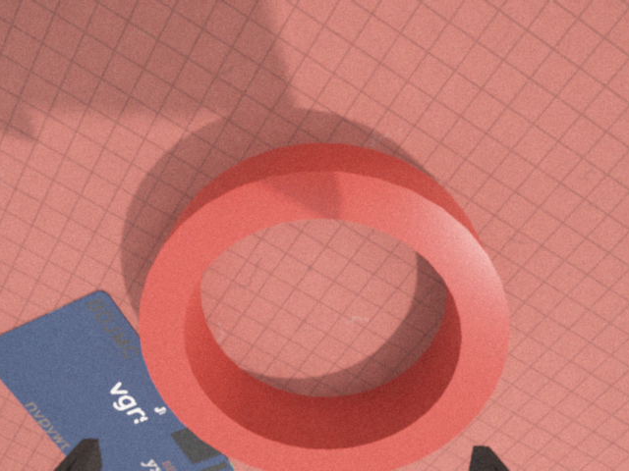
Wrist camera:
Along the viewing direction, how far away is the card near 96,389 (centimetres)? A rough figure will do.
Around 21 centimetres
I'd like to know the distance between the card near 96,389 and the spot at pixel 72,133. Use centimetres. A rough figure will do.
Around 9 centimetres
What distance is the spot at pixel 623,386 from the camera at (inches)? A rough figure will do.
Around 8 inches
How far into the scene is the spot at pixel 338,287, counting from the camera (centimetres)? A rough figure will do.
Around 19 centimetres
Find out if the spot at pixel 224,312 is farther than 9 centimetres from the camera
Yes
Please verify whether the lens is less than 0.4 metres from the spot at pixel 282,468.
Yes
